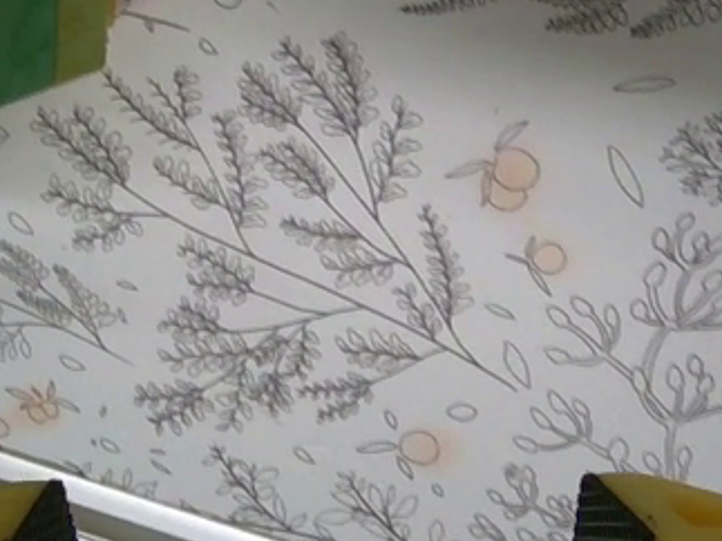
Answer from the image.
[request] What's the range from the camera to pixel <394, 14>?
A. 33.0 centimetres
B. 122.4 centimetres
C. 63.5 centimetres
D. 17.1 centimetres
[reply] D.
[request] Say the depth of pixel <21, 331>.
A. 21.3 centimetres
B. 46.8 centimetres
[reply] A.
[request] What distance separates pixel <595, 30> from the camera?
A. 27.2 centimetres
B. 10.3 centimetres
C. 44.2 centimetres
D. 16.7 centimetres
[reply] D.
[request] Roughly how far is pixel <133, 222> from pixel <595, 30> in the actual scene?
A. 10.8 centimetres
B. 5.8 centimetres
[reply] A.
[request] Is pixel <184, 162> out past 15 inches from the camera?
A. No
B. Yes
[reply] A.
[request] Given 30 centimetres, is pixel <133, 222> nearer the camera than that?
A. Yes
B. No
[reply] A.
